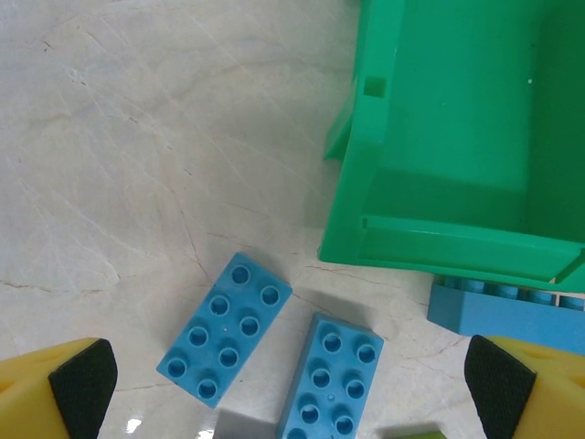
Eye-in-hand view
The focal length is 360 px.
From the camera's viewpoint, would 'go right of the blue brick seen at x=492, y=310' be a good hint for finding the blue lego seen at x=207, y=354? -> no
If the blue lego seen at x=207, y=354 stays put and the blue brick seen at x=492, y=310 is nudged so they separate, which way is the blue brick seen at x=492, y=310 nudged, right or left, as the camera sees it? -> right
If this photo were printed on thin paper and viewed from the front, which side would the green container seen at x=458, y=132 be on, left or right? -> right
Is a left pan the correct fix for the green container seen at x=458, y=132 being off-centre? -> no
